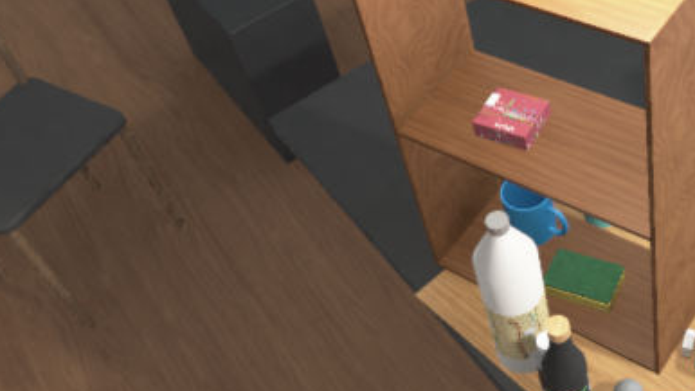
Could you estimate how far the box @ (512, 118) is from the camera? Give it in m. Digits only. 1.27
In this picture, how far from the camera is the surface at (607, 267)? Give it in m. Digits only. 1.44
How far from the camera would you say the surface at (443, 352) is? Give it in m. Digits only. 2.43
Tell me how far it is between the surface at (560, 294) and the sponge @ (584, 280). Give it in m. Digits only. 0.04
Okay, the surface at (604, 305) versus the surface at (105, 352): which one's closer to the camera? surface at (604, 305)
